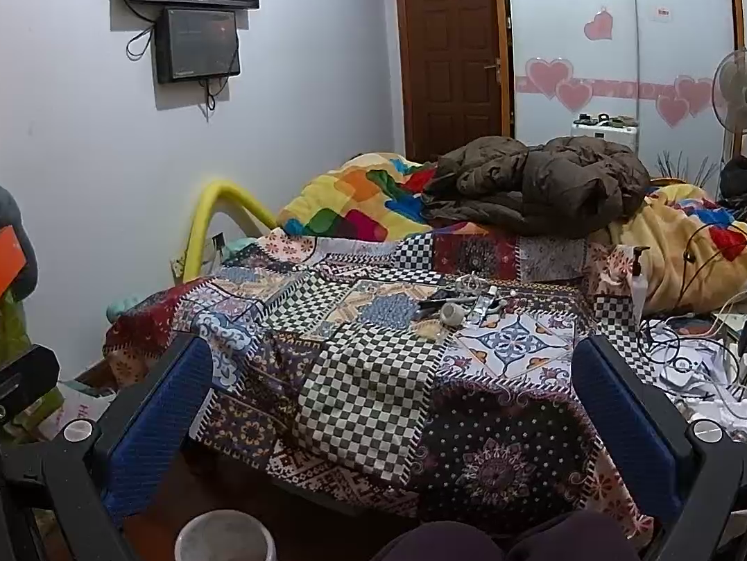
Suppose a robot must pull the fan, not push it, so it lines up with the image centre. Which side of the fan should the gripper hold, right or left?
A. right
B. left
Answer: B.
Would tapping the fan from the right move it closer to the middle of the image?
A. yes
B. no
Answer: A.
